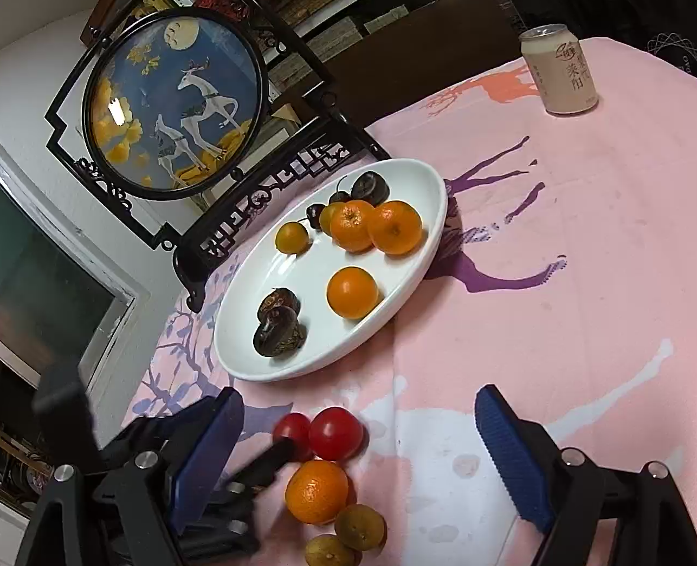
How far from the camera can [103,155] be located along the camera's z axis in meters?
0.40

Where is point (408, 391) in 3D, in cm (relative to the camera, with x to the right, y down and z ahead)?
(3.5, 6.2, 18.2)

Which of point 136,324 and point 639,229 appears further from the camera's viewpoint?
point 136,324

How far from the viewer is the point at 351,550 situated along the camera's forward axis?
0.13 m

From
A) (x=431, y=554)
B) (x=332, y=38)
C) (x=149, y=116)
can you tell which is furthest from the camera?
(x=332, y=38)

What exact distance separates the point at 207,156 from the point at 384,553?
51.4 centimetres

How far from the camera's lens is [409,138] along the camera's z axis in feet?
1.39

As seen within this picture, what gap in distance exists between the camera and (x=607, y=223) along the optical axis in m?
0.16

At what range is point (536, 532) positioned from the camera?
9.3 centimetres

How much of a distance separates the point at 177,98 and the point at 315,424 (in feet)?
1.55

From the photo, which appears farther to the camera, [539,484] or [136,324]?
[136,324]

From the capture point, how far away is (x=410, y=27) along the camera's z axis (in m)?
0.81

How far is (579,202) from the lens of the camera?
0.18m

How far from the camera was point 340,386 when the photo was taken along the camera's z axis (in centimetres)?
21.8

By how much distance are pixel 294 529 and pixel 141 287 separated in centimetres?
137.1

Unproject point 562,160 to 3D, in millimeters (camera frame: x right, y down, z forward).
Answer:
(172, -104, 218)

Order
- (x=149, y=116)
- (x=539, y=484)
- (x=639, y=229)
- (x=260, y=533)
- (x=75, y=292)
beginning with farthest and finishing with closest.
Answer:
(x=75, y=292), (x=149, y=116), (x=260, y=533), (x=639, y=229), (x=539, y=484)

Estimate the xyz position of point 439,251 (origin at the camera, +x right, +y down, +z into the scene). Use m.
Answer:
(0.069, -0.024, 0.246)

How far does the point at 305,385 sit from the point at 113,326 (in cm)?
134.8

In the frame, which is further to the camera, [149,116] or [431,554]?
[149,116]

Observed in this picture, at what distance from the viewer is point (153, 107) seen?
384mm

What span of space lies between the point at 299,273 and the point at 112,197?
0.39 meters

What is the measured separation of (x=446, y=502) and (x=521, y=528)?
0.04 m
